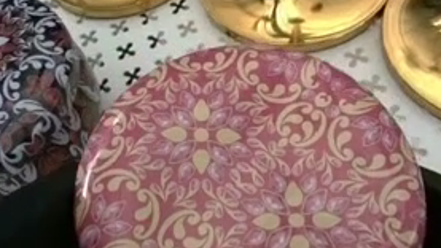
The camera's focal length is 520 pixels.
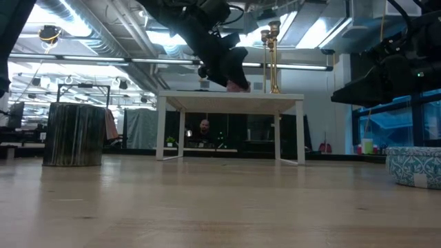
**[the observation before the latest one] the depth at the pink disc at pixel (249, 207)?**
~81 mm.

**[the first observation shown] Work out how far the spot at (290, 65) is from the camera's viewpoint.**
~92 mm.

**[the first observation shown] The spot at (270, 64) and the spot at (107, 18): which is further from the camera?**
The spot at (107, 18).

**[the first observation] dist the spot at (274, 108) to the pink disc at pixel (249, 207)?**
~18 mm.

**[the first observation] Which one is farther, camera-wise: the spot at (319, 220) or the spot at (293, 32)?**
The spot at (293, 32).

